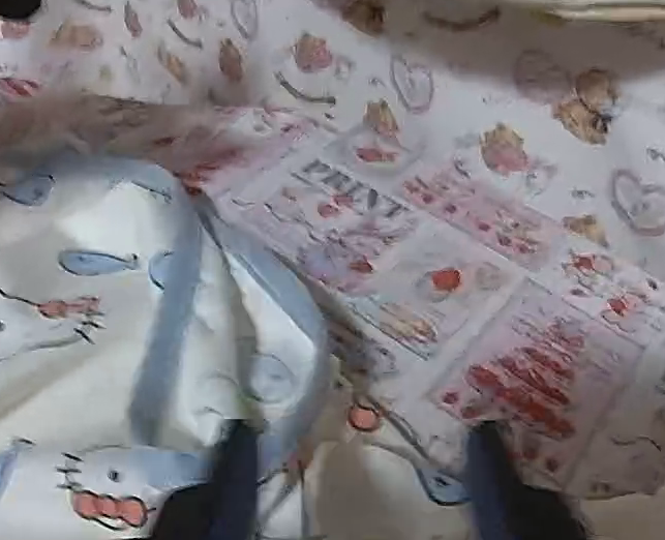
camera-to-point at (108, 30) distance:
499 mm
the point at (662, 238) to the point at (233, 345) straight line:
190 mm
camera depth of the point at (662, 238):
256 mm
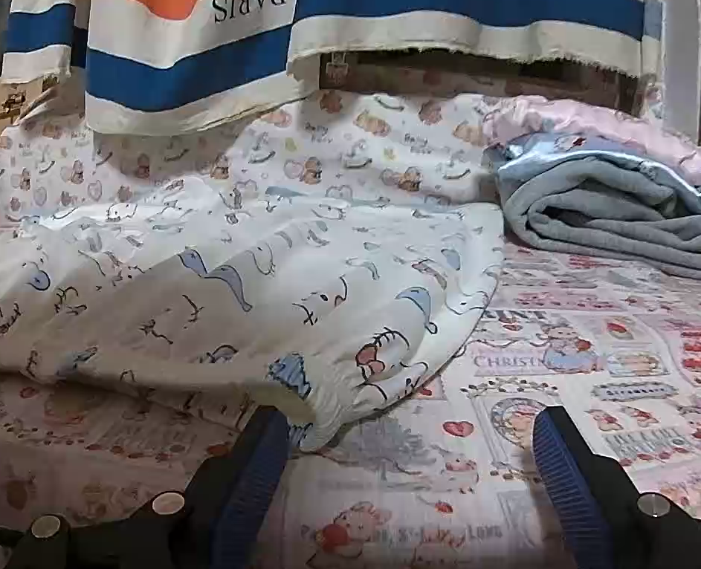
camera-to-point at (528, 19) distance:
503 mm
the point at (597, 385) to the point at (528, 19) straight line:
533 mm
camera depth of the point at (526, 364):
186 mm
